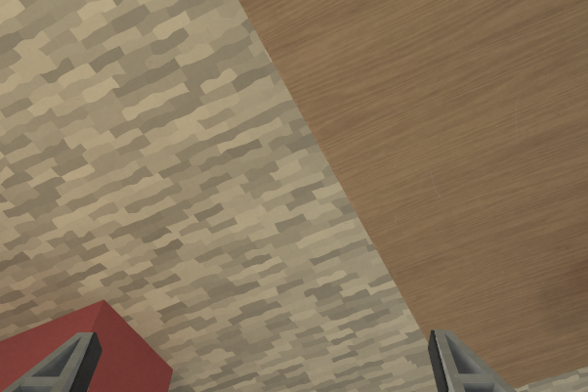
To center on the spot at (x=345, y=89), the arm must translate right.
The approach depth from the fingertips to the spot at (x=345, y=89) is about 0.19 metres.
